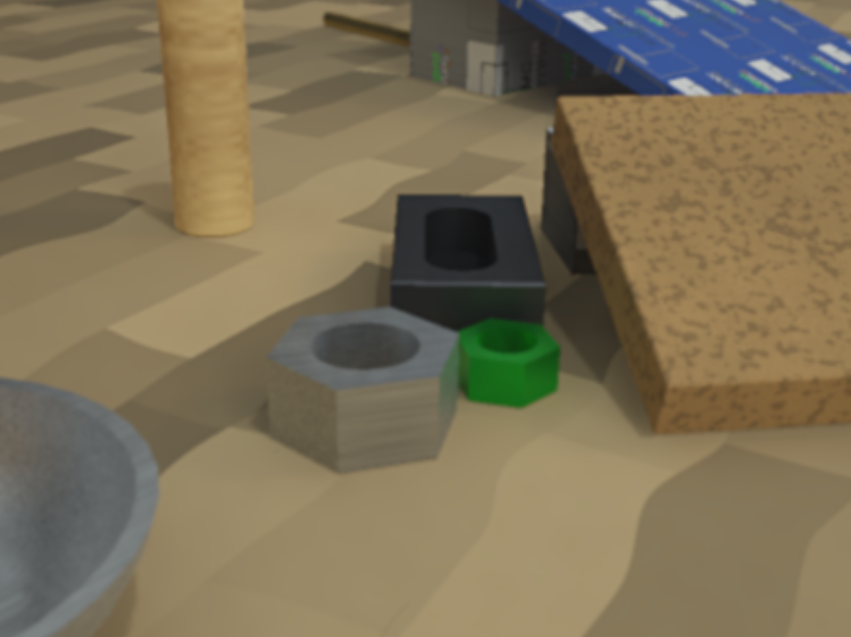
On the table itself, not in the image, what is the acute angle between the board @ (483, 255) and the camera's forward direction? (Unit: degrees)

0°

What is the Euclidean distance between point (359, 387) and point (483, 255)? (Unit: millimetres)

101mm

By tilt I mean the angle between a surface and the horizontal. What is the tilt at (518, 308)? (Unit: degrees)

90°

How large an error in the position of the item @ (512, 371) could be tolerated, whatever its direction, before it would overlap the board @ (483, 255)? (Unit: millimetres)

4mm

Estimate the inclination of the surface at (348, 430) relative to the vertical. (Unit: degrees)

0°

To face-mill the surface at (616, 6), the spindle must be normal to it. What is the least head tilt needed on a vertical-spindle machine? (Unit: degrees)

19°

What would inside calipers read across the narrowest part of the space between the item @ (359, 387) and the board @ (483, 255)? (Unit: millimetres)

14mm

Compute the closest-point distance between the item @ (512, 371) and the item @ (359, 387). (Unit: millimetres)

5mm

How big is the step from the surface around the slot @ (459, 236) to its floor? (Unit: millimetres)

12mm

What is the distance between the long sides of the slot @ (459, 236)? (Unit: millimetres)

17mm

